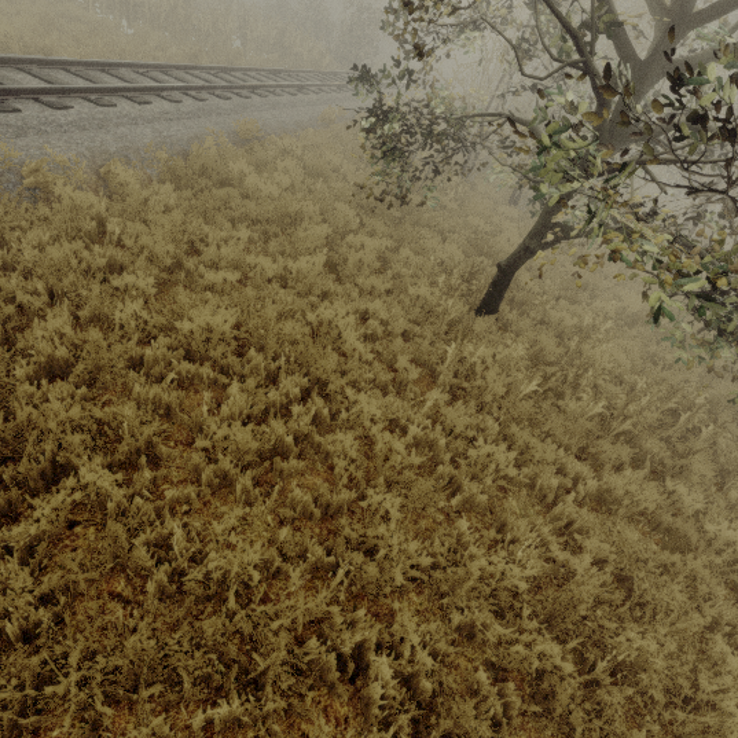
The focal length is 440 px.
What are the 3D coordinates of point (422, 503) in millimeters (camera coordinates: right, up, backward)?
(541, -1337, -4466)

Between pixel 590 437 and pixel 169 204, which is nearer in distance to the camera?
pixel 590 437

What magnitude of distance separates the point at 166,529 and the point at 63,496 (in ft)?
2.62

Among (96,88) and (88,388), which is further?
(96,88)

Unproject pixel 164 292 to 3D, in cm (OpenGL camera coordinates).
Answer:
(-284, 108, -611)

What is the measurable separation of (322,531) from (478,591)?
1511mm

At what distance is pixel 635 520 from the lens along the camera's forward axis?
5.58 meters

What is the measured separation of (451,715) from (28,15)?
18.8 m

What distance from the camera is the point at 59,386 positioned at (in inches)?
162

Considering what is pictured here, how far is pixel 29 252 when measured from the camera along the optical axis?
5.35m

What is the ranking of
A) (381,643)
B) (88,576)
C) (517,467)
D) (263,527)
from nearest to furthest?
1. (88,576)
2. (381,643)
3. (263,527)
4. (517,467)

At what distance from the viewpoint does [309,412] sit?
16.2ft

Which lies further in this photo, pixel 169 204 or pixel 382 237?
pixel 382 237

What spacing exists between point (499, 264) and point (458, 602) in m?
5.41

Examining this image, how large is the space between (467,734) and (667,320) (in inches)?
423

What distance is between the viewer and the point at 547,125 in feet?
13.0

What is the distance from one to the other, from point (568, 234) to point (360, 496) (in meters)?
5.21

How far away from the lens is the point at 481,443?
16.4 ft

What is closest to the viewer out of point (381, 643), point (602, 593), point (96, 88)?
point (381, 643)

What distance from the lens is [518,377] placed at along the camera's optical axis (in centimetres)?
624

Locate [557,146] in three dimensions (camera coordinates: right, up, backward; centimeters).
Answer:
(163, 194, -369)

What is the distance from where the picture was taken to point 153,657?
2.94 m

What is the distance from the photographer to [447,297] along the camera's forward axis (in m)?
6.97
